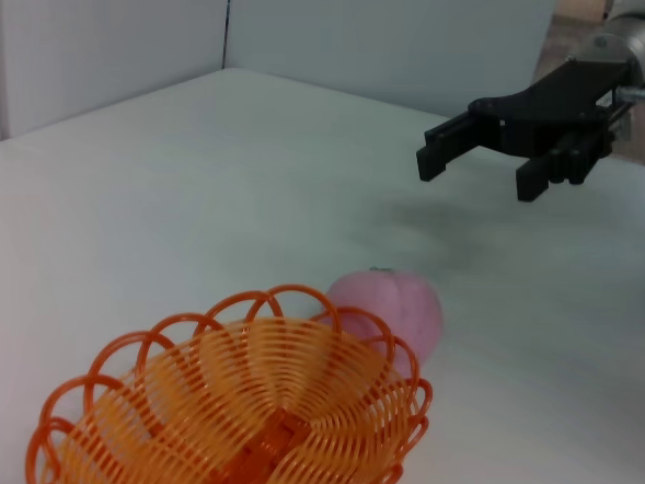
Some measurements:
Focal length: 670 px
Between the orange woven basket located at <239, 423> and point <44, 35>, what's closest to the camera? the orange woven basket located at <239, 423>
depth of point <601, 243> about 57.8 cm
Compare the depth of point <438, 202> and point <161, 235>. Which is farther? point <438, 202>
